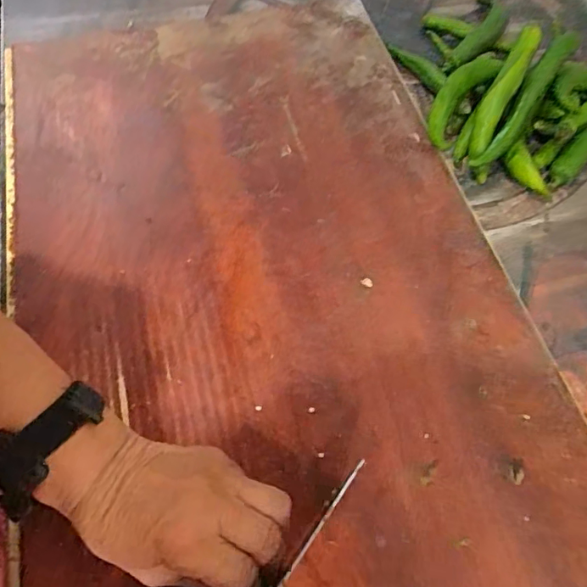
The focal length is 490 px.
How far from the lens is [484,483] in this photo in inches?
13.52

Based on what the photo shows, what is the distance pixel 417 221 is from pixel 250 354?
203mm

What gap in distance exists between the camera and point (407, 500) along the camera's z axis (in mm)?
337

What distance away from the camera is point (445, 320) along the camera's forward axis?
40.5cm

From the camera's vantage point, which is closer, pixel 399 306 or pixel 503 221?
pixel 399 306

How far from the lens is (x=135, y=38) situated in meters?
0.55

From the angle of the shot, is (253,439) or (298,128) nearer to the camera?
(253,439)

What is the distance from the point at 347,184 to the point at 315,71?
6.08 inches

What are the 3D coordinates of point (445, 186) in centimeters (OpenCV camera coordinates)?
(15.0, -10.6, 48.5)

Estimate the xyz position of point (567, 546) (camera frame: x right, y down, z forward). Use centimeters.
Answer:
(18.2, 16.8, 32.6)

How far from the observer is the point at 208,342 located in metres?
0.39

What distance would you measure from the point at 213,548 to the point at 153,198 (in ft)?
1.01

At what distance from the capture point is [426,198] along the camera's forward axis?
0.47 metres

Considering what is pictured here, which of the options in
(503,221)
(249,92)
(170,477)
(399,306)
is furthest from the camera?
(249,92)

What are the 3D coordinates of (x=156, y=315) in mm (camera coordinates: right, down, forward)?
(-110, 17, 395)

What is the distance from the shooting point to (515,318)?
1.352 feet

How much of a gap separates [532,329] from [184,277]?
29.3 centimetres

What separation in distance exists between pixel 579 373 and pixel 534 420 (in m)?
0.07

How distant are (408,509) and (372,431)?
0.06 meters

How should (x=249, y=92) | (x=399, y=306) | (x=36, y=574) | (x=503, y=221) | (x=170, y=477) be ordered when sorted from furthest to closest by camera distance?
(x=249, y=92) → (x=503, y=221) → (x=399, y=306) → (x=36, y=574) → (x=170, y=477)

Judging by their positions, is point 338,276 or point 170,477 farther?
point 338,276

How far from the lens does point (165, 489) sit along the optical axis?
10.50 inches

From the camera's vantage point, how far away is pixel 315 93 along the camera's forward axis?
0.53 metres
